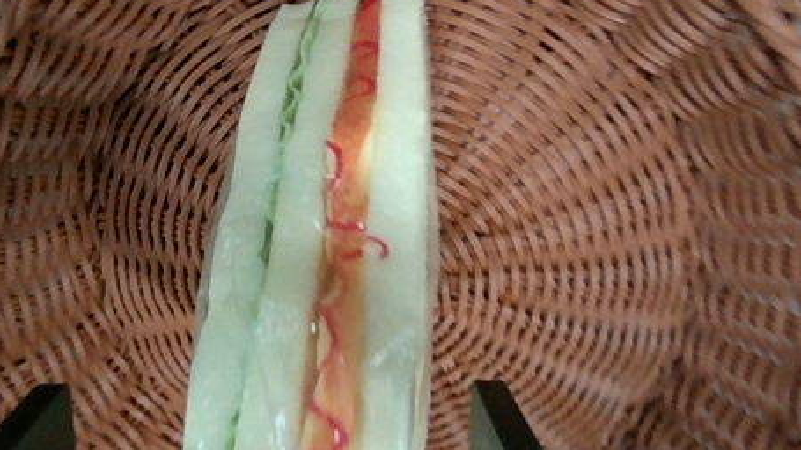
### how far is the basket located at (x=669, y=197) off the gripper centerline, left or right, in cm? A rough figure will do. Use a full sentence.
Lining my fingers up with the basket located at (x=669, y=197) takes a sideways move of 11 cm right.

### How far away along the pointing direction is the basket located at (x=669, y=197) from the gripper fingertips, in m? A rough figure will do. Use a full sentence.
Depth-wise, along the approach, the basket located at (x=669, y=197) lies in front of the fingers by 0.06 m.

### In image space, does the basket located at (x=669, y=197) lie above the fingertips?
Yes.

